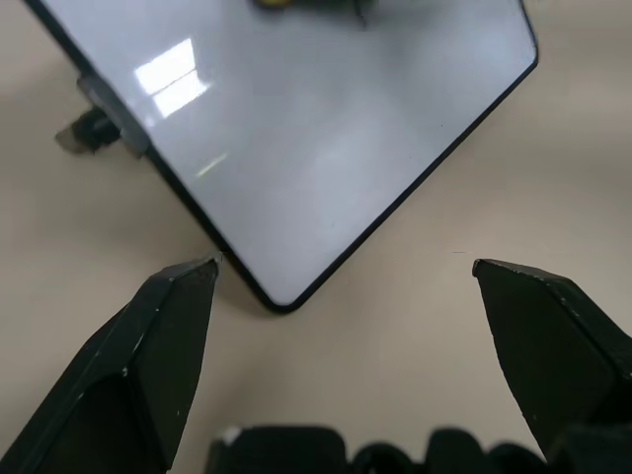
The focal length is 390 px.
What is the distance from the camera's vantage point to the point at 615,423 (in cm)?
5.9

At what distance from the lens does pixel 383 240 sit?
0.664 ft

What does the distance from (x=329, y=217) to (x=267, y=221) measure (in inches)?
1.34

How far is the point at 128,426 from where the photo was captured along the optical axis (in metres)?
0.06

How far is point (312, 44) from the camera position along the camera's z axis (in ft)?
0.61

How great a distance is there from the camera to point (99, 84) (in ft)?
0.46

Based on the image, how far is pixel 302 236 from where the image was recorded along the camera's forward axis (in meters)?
0.18

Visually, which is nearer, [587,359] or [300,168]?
[587,359]

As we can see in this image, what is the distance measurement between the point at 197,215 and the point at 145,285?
0.09 metres

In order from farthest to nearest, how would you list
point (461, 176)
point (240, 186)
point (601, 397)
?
point (461, 176) > point (240, 186) > point (601, 397)

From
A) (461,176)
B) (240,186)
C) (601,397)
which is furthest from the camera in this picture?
(461,176)

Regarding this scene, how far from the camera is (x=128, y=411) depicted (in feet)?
0.20

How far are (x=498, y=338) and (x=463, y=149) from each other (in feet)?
0.57

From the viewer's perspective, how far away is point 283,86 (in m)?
0.18

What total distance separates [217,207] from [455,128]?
0.16 meters

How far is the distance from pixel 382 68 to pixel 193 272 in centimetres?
17.0

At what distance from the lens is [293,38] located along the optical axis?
0.18m

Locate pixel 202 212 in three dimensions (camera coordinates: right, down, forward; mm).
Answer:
(-46, -10, 159)

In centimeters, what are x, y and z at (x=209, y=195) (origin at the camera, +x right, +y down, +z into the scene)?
(-4.4, -1.8, 16.0)

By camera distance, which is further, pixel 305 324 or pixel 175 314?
pixel 305 324

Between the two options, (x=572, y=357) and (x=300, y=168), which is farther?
(x=300, y=168)

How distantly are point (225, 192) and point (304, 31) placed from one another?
0.09 metres

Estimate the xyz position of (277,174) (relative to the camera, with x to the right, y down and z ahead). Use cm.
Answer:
(-1.7, -2.9, 17.8)
